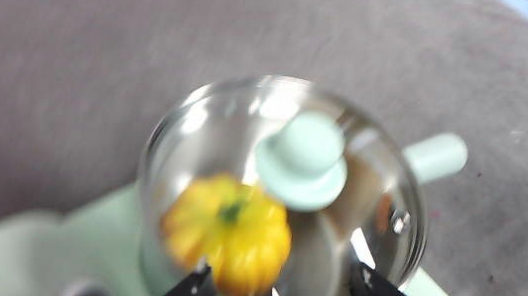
Q: The pumpkin — how far ahead of the fingertips along the approach axis? No need to be exact. Tell me briefly.
A: Still 5 inches.
Q: Is the pumpkin rightward of where the gripper currently is?
A: no
